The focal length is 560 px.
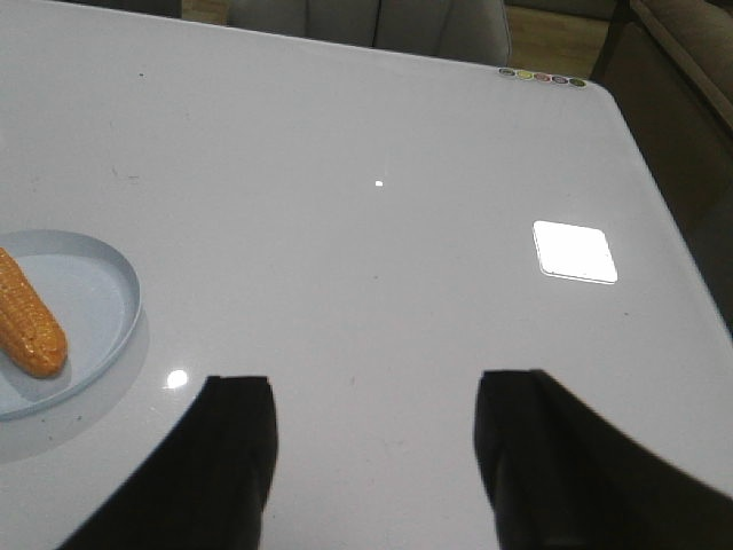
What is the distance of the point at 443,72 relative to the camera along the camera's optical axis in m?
0.850

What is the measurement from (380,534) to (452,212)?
0.352 m

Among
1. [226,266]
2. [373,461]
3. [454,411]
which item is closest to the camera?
[373,461]

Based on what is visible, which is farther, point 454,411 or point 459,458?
point 454,411

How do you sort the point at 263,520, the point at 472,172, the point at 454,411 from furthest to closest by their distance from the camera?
the point at 472,172 → the point at 454,411 → the point at 263,520

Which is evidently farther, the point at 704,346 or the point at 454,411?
the point at 704,346

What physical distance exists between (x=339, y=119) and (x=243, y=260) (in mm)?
278

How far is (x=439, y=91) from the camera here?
81.0 cm

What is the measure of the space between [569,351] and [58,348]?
41.9 cm

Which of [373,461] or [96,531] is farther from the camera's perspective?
[373,461]

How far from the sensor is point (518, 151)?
2.386 feet

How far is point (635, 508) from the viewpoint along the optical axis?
2.75 inches

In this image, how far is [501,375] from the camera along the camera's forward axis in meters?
0.109

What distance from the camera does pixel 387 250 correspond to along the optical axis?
56.7cm

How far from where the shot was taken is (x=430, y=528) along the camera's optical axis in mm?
383

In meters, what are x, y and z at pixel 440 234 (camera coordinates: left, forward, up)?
(-0.082, 0.596, 0.029)

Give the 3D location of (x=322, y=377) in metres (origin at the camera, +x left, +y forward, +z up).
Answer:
(0.033, 0.454, -0.093)

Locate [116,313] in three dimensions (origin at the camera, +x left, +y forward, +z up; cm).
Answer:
(20.5, 47.1, -4.3)

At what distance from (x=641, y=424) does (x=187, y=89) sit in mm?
628

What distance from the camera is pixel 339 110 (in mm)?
740

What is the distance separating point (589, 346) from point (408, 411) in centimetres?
18.9

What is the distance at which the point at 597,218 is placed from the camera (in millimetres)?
653
